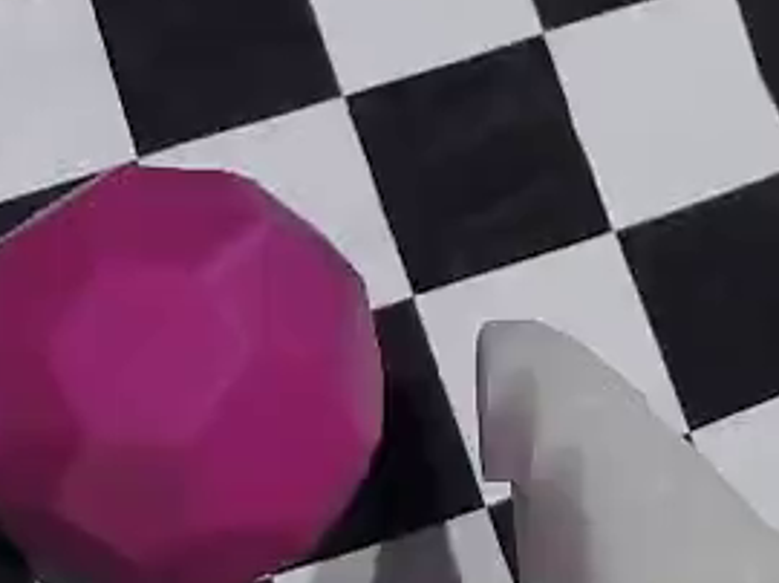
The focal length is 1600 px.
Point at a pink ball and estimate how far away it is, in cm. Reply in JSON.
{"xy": [163, 382], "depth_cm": 10.6}
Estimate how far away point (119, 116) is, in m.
0.146
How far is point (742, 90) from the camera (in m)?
0.150
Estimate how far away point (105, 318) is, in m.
0.108
